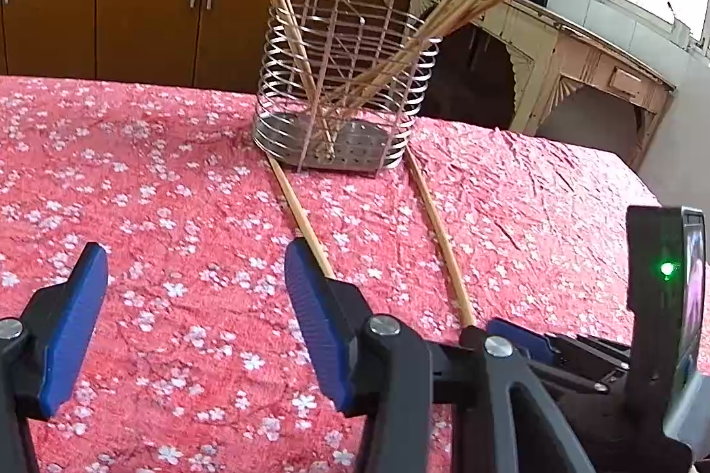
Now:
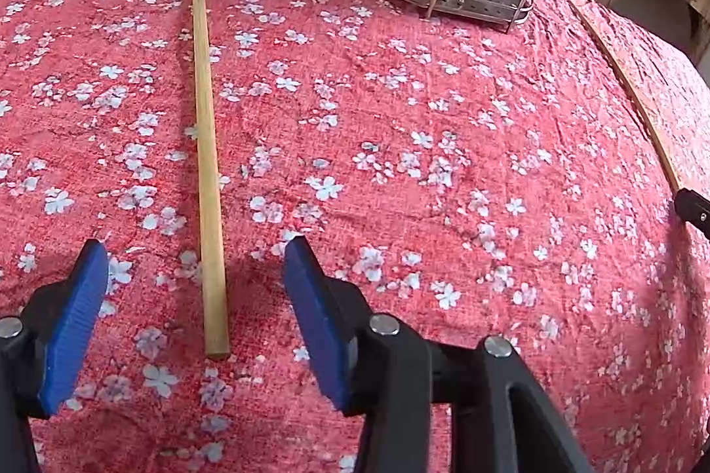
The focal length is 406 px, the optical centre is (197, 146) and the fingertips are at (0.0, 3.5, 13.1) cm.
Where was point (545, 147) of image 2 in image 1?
[377, 266]
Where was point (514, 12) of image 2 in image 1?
[380, 161]
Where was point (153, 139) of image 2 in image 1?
[72, 251]
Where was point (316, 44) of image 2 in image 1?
[197, 196]
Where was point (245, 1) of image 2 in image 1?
[154, 162]
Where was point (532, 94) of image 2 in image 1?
[380, 226]
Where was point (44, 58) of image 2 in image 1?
[11, 189]
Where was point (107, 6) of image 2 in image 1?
[58, 157]
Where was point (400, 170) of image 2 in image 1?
[233, 282]
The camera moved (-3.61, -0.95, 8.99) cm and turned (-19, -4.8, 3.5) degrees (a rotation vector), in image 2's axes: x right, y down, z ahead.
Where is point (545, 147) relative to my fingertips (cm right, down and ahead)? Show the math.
Same point in image 1: (377, 266)
Lens distortion: too large to triangulate
Estimated depth ~ 14.8 cm
Right of the camera ~ 17.5 cm
Down from the camera ~ 0.0 cm
From the fingertips = (right, down, depth) - fingertips = (17.5, 0.0, 14.8) - (0.0, 3.5, 13.1) = (17.5, -3.5, 1.7) cm
Would the fingertips close on that exact spot? no
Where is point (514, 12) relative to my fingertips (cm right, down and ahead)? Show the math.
Same point in image 1: (380, 161)
Lens distortion: too large to triangulate
Estimated depth ~ 20.0 cm
Right of the camera ~ 21.5 cm
Down from the camera ~ -9.1 cm
From the fingertips = (right, down, depth) - fingertips = (21.5, -9.1, 20.0) - (0.0, 3.5, 13.1) = (21.5, -12.6, 6.9) cm
Would the fingertips close on that exact spot? no
